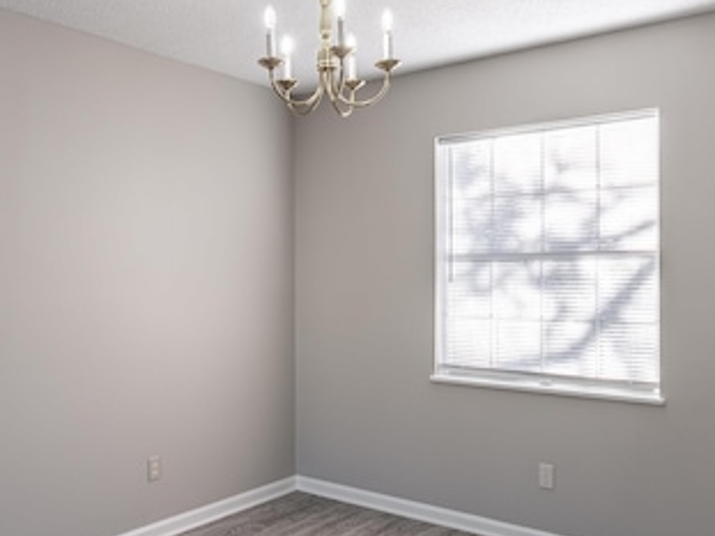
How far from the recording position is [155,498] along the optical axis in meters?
3.82

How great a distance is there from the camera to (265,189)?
4628mm

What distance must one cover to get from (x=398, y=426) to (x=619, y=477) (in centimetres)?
121

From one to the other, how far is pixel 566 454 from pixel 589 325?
657 millimetres

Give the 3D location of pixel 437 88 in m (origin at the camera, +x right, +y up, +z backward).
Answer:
(0.43, 1.01, -4.32)

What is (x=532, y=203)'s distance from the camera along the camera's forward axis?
13.4ft

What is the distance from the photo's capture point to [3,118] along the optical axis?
10.2 ft

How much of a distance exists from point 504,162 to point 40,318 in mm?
2550

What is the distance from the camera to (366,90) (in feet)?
15.4

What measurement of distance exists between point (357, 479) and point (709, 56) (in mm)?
2906

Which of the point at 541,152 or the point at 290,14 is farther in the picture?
the point at 541,152

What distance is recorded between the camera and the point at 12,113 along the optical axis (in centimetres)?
315

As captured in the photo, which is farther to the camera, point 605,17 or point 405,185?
point 405,185

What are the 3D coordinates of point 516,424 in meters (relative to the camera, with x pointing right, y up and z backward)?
(0.81, -0.83, -4.05)

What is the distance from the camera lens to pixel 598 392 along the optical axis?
12.6ft

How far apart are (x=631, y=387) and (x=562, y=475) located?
0.56 meters

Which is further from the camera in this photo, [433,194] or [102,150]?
[433,194]

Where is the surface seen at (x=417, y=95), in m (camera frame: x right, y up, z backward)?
(0.32, 0.99, -4.38)

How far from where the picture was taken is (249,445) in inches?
176

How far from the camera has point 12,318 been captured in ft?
10.3

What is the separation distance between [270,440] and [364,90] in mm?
2264
